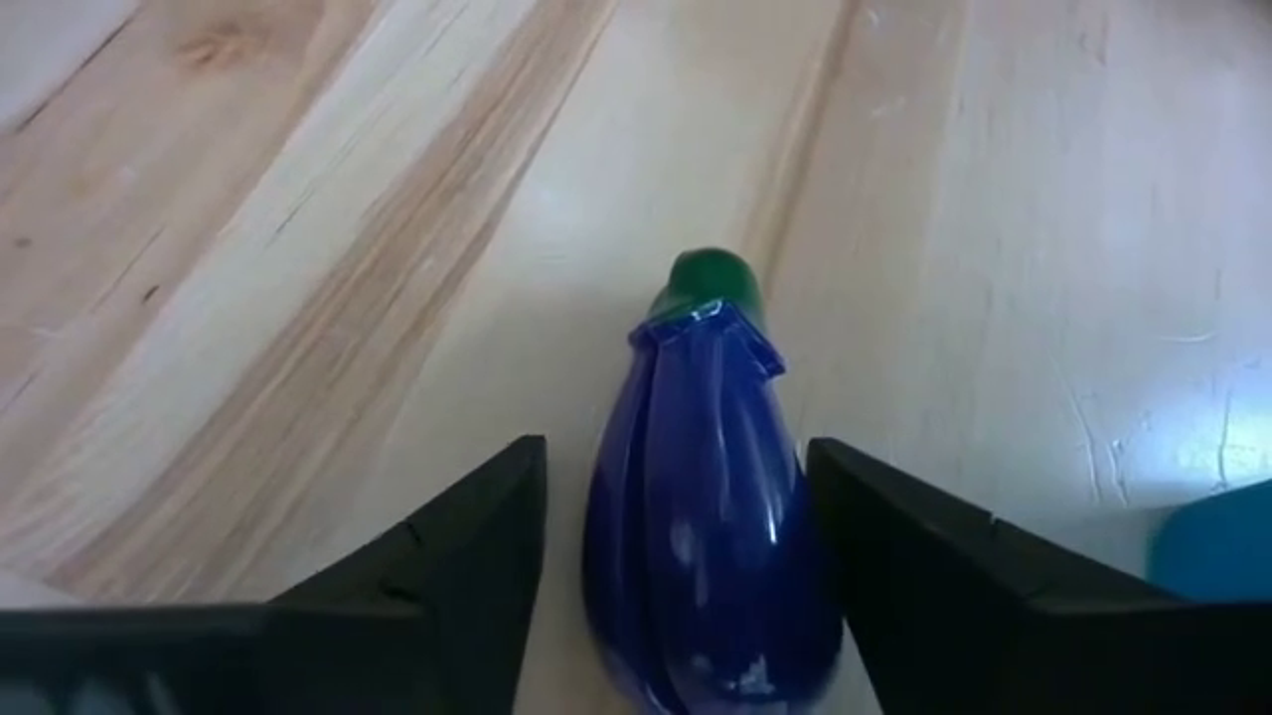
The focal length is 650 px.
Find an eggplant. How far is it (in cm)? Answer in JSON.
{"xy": [708, 505], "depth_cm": 8.6}
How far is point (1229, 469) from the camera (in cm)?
14.1
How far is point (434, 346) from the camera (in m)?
0.115
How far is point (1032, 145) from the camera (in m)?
0.165
